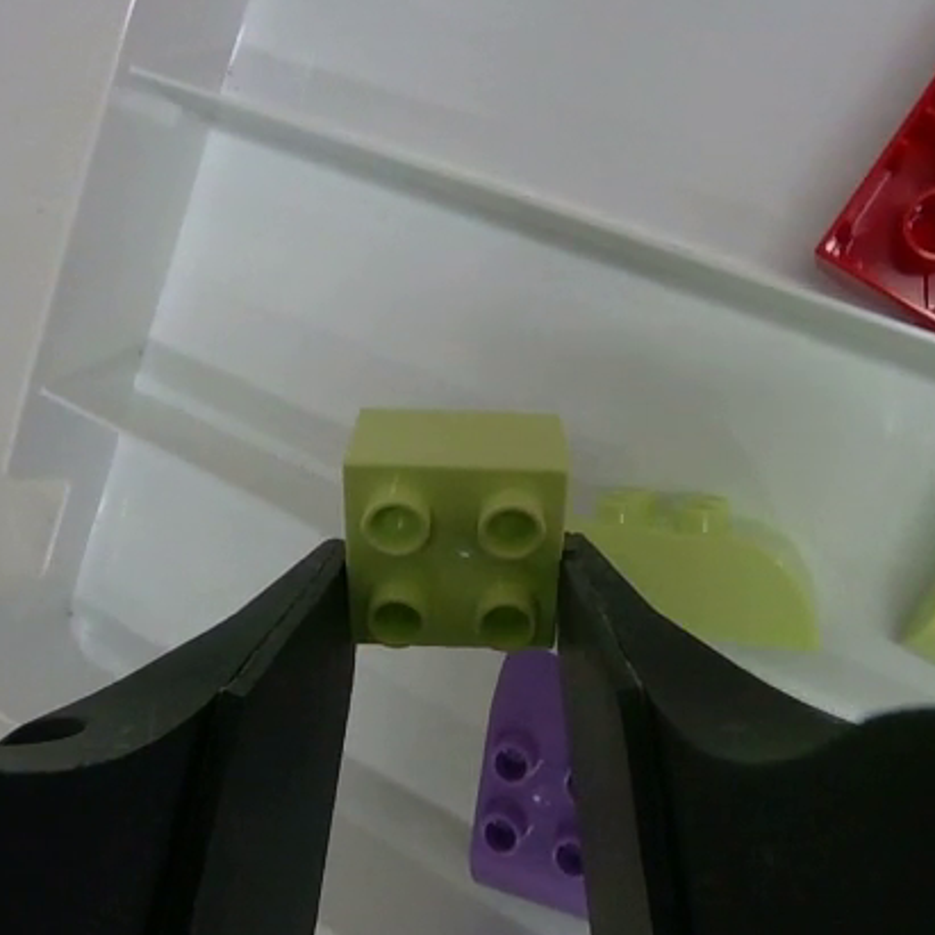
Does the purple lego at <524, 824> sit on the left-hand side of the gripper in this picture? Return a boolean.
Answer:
false
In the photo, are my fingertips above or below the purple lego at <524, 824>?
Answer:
above
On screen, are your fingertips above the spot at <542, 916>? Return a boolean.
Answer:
true
